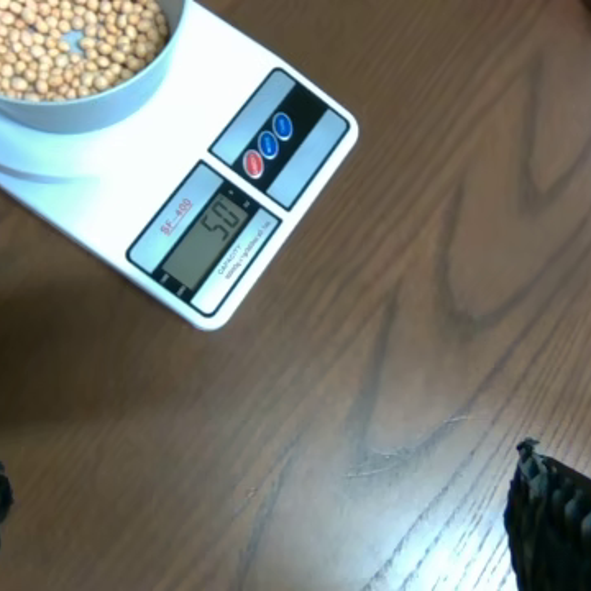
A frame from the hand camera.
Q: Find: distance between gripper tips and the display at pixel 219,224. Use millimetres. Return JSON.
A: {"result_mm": 202}
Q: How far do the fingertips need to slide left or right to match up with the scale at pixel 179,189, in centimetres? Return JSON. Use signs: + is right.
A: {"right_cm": -4.3}
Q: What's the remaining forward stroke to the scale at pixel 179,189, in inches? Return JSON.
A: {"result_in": 8.1}
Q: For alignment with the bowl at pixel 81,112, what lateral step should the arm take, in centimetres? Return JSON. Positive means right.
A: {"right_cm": -7.8}
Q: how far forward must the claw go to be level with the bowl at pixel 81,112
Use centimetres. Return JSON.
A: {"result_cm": 17.0}
